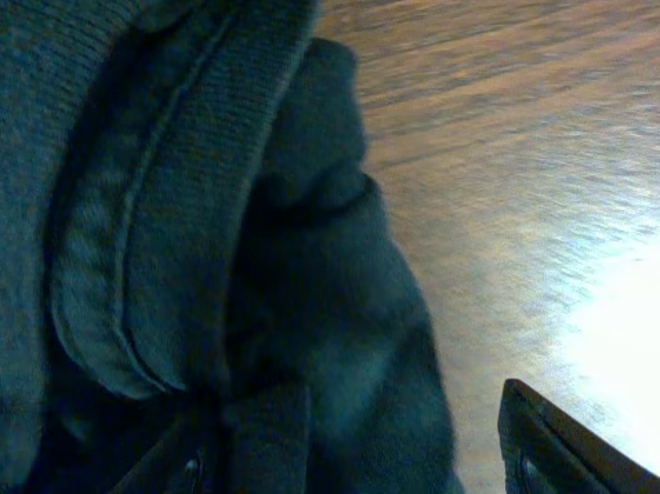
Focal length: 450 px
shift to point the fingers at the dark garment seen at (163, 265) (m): left: 0.04 and up: 0.03
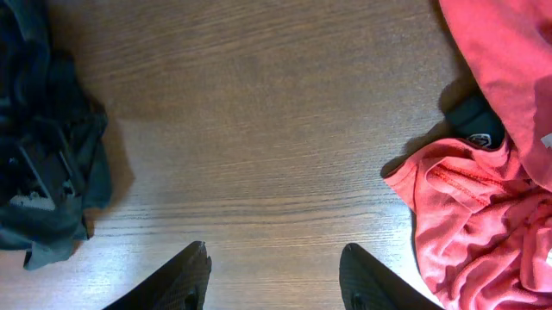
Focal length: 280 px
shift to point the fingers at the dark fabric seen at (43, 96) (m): left: 0.22 and up: 0.01
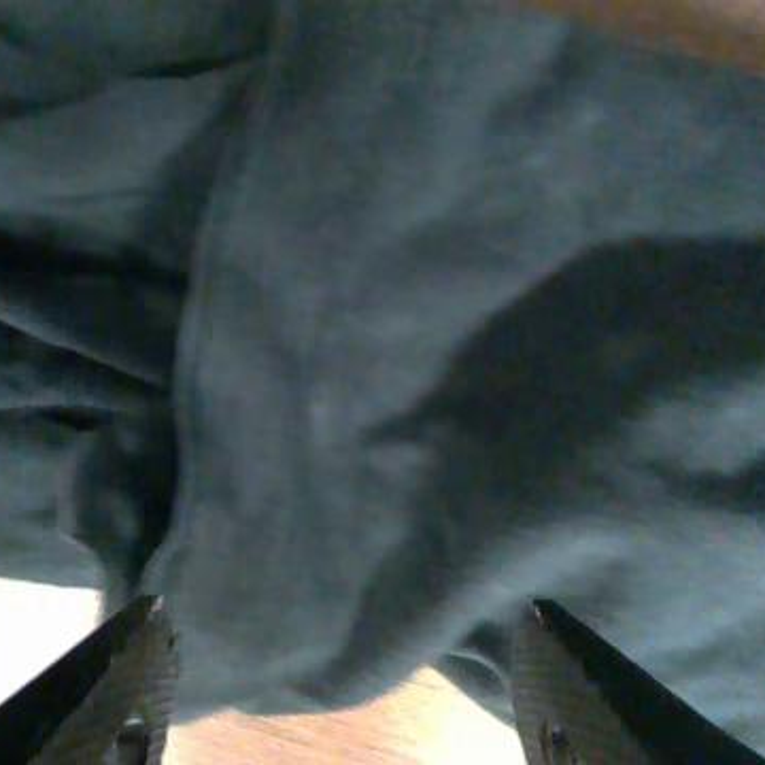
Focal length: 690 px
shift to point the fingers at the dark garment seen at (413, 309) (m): right: 0.02 and up: 0.02
